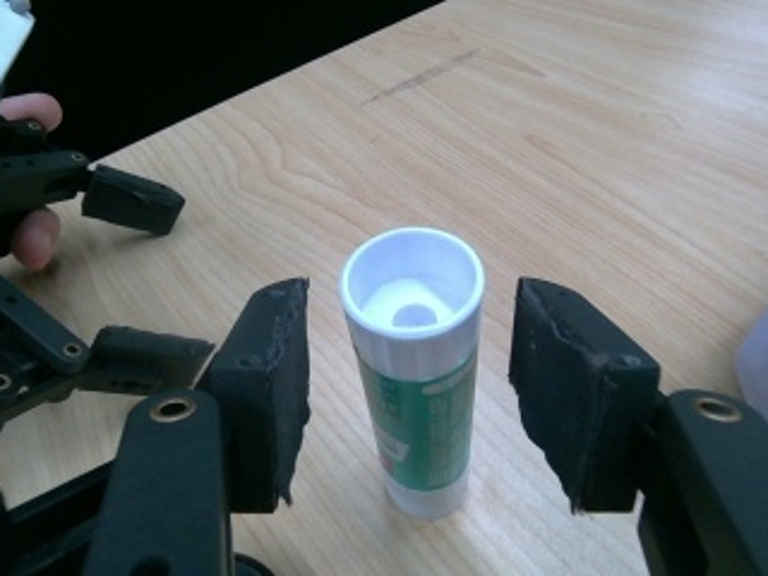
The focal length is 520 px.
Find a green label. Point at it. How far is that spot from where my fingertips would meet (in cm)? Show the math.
Where the fingertips would meet: at (409, 318), depth ≈ 11.2 cm
Green label: at (421, 411), depth ≈ 10.2 cm
Forward = object depth - fingertip depth = 10.2 - 11.2 = -1.0 cm
Right of the fingertips ≈ 0.1 cm
Down from the fingertips ≈ 1.8 cm
Total distance = √(forward² + right² + down²) = √((-1.0)² + 0.1² + 1.8²) = 2.1 cm
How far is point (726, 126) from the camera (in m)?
0.257
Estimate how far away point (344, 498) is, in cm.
16.2
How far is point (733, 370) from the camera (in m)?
0.173
